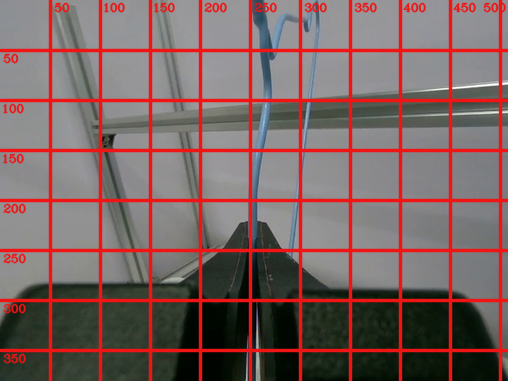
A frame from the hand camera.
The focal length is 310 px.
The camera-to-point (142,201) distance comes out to 942 mm.
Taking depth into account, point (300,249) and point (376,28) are 558 mm apart.
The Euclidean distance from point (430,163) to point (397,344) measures 649 mm.
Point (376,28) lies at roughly 575 mm from the camera.
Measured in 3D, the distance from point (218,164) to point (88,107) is 407 mm.
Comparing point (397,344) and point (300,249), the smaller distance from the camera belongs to point (397,344).
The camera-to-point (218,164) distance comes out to 978 mm.
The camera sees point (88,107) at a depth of 675 mm.
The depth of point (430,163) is 589 mm.
